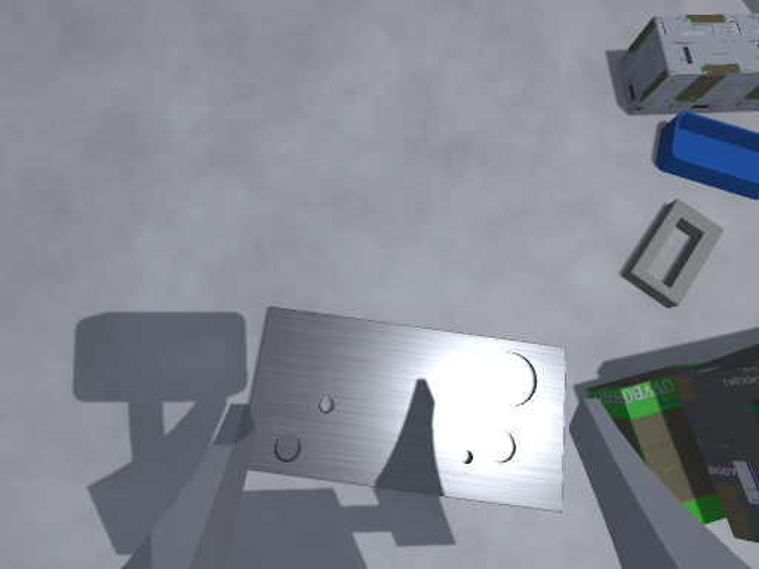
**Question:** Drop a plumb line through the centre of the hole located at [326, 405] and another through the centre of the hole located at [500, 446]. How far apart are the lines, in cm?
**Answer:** 10.3 centimeters

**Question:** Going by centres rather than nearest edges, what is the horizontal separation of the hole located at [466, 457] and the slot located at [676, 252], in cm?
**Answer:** 18.9 centimeters

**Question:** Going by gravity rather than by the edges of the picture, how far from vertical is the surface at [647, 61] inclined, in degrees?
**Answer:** 0°

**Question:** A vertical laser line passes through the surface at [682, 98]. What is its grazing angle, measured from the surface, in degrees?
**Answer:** 0°

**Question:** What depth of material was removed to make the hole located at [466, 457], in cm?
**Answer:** 0.6 centimeters

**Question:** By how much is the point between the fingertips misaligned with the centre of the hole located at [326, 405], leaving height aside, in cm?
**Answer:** 3.7 centimeters

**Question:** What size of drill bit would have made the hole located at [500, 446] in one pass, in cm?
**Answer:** 1.8 centimeters

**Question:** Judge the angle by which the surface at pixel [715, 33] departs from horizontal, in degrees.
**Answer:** 0°

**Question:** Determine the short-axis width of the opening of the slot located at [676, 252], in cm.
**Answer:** 1.8 centimeters

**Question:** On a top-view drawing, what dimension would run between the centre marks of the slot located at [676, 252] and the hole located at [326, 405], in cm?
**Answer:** 24.3 centimeters

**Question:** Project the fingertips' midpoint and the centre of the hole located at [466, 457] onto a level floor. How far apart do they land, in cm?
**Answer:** 5.3 centimeters

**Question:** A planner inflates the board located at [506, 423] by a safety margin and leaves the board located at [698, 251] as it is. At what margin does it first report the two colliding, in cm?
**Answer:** 6.6 centimeters

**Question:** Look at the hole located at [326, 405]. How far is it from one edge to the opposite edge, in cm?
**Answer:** 0.9 centimeters

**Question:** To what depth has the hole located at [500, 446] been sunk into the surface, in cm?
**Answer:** 0.4 centimeters

